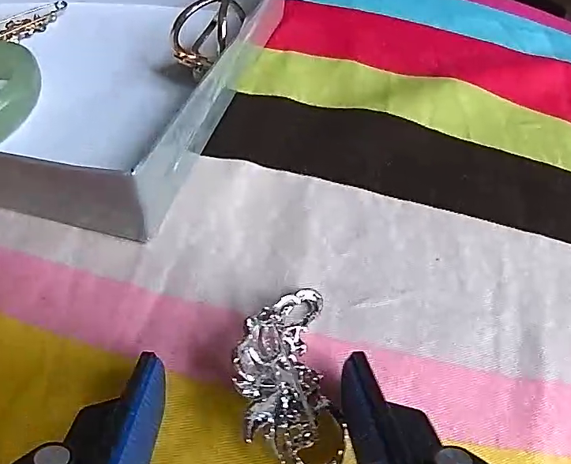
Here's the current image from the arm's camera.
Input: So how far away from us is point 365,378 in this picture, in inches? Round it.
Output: 4 in.
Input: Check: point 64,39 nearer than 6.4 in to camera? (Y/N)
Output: N
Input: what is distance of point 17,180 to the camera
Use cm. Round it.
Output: Estimated at 14 cm.
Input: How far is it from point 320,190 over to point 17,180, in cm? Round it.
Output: Approximately 10 cm.
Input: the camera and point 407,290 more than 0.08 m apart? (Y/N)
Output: Y
